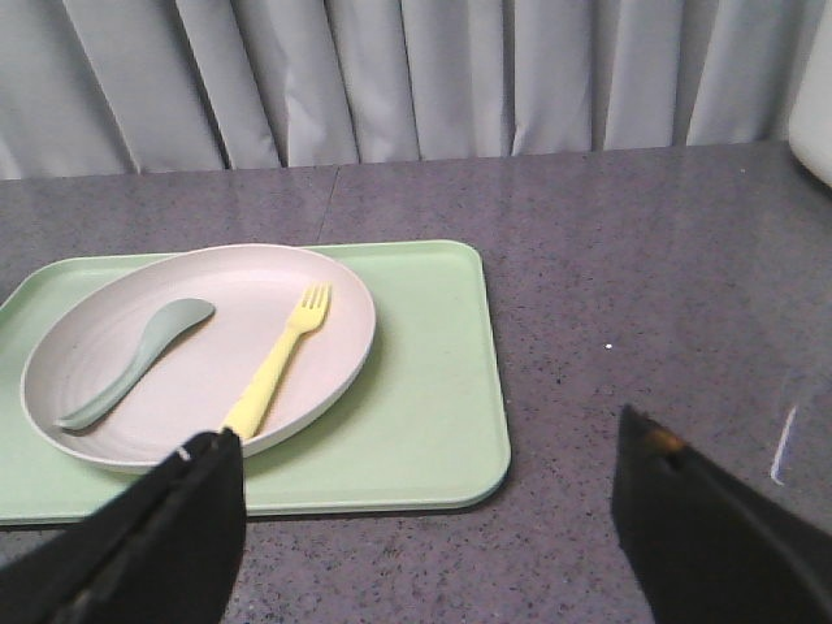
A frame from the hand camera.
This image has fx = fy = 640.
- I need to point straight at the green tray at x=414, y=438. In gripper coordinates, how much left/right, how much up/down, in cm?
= left by 0.3, down by 14.1
